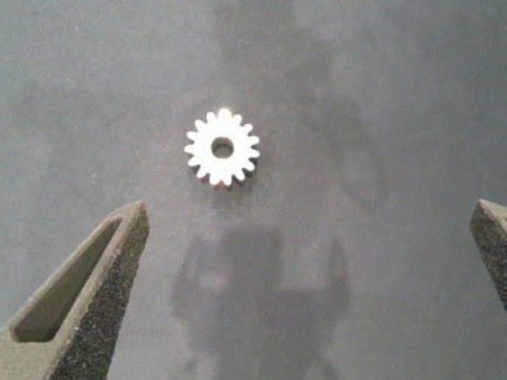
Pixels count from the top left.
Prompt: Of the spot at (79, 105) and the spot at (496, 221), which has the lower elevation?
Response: The spot at (79, 105)

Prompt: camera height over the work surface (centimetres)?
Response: About 31.5 centimetres

